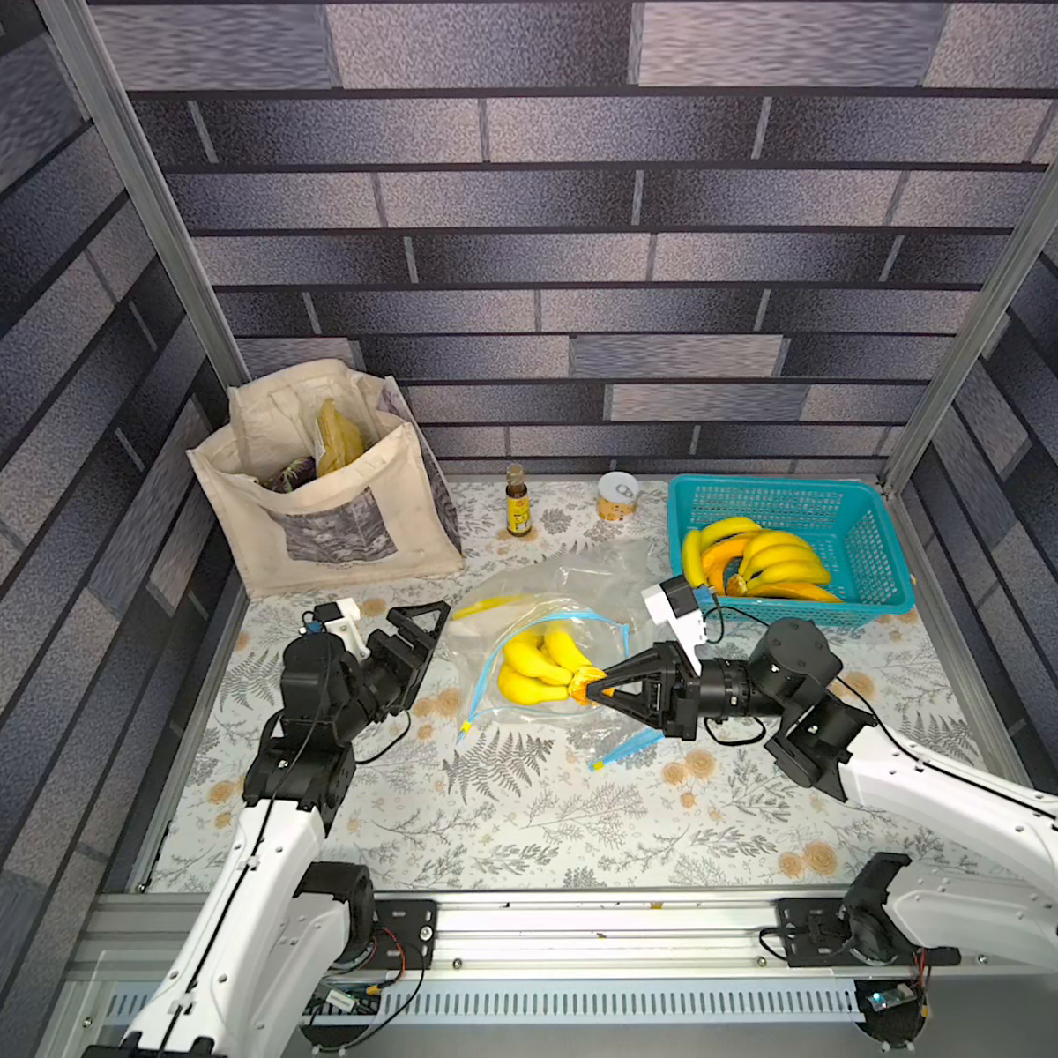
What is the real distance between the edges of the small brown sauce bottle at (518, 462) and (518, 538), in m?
0.152
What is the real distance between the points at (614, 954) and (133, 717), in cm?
68.1
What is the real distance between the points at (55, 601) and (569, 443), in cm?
81.0
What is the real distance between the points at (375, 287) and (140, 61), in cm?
35.6
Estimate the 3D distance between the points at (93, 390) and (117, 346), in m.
0.079
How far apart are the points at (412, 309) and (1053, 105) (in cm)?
88.7
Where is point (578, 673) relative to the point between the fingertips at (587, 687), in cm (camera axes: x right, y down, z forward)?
-0.9, -1.5, -0.4
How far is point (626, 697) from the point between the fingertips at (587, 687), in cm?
4.4
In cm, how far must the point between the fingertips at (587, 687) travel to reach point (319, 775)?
26.1
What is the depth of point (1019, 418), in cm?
93.6
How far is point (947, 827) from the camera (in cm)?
51.4
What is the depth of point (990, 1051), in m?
1.024
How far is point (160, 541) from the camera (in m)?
0.895
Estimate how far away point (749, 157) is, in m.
0.846
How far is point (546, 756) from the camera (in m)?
0.893
